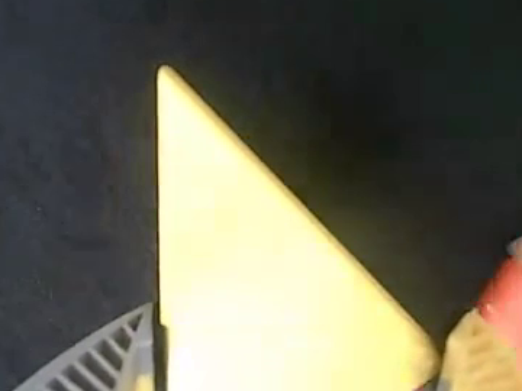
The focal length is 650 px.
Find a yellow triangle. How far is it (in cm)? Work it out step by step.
Location: (293, 348)
Endpoints: (161, 318), (407, 315)
Size in the image = √((407 - 161)² + (318 - 315)²) = 246 px
Real size ≈ 4.5 cm
Depth = focal length · real size / size in the image = 650 · 4.5 / 246 = 11.9 cm
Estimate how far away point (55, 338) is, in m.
0.17
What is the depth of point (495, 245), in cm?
15.5
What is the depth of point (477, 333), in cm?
11.8
